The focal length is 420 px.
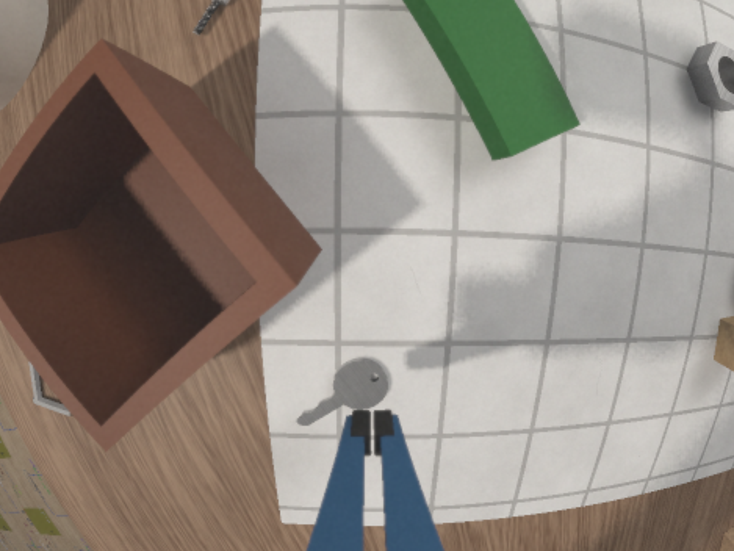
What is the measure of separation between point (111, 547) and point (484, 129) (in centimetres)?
33.5

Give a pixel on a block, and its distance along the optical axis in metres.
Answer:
[485,49], 0.134 metres

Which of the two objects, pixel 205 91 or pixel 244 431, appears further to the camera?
pixel 244 431

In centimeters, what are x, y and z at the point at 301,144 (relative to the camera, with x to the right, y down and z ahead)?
(-2.7, -5.3, 16.3)

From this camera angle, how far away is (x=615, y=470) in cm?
19.8

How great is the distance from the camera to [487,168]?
166 millimetres

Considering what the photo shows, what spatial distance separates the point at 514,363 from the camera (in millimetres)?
183

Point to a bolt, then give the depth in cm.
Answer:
[212,8], 14.5 cm

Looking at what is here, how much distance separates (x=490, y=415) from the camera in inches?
7.39

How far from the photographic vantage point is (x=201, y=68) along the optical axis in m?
0.156

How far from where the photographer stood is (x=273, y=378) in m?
0.182

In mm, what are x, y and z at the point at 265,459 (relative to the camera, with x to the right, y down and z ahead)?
(-52, 92, 192)

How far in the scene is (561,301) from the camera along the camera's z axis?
0.581 feet

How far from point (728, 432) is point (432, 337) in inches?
9.27

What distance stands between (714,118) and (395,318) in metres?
0.204

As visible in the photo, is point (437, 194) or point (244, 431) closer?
point (437, 194)

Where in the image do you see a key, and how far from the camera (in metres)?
(351, 390), 0.180 metres

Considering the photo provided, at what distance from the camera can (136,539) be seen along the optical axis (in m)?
0.205

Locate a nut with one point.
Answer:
(709, 80)

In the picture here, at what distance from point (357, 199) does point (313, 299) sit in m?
0.046

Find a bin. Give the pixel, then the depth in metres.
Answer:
[129, 241], 0.166 metres
